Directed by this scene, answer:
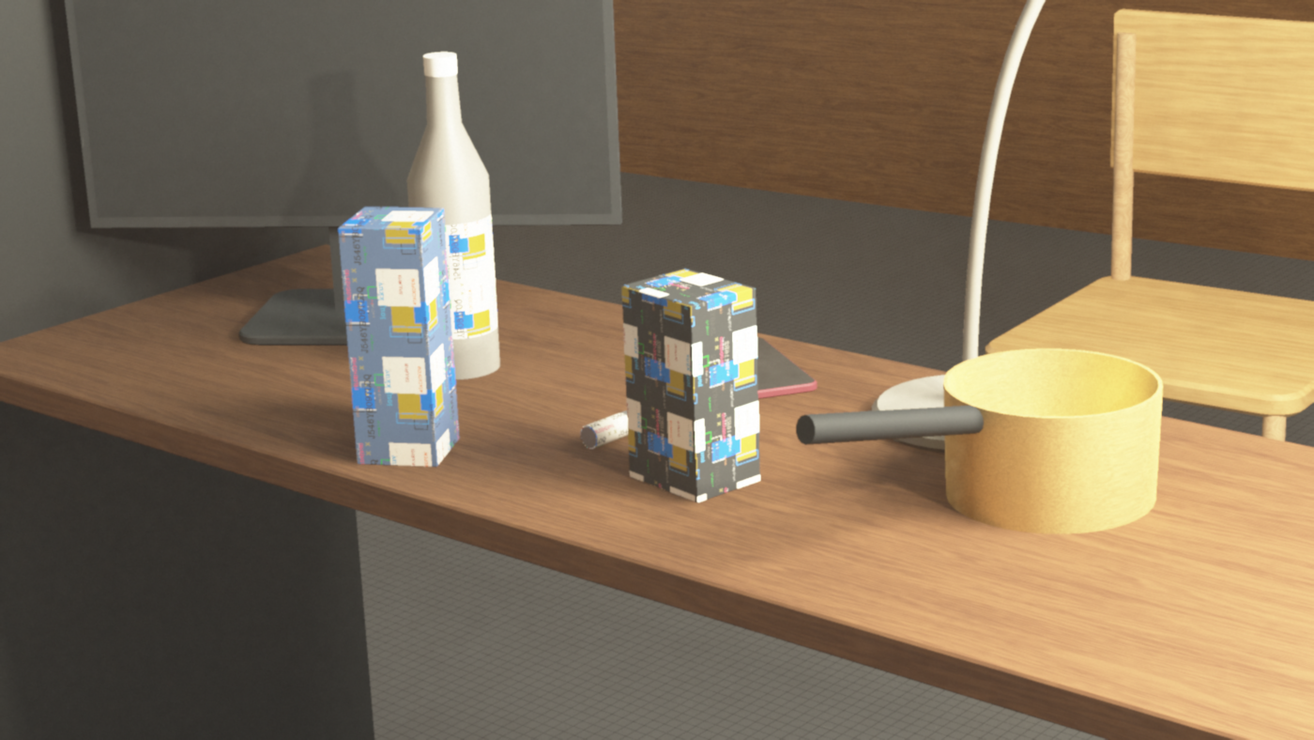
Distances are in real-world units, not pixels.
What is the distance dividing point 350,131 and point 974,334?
69.4 cm

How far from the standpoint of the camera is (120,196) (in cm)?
236.5

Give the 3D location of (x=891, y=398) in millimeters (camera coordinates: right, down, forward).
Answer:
(205, 25, 2035)

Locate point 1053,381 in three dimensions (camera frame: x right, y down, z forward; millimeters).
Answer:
(326, 10, 1908)

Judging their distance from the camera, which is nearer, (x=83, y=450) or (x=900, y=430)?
(x=900, y=430)

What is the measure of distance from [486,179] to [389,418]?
0.990 ft

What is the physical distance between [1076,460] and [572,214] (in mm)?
725

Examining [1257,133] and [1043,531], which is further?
[1257,133]

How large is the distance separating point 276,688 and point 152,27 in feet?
2.755

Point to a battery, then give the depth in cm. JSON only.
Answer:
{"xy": [604, 430], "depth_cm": 199.0}

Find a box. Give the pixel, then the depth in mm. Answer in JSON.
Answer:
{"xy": [399, 335], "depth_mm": 1933}

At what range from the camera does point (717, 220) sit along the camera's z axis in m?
5.618

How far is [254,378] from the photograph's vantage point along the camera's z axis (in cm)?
221.2

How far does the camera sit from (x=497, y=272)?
5243 mm

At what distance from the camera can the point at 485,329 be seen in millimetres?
2185

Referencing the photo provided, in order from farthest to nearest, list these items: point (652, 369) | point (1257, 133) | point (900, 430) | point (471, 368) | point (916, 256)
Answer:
point (916, 256) → point (1257, 133) → point (471, 368) → point (652, 369) → point (900, 430)

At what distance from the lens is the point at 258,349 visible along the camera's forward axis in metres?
2.300

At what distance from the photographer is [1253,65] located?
3.185 meters

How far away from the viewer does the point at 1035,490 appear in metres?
1.767
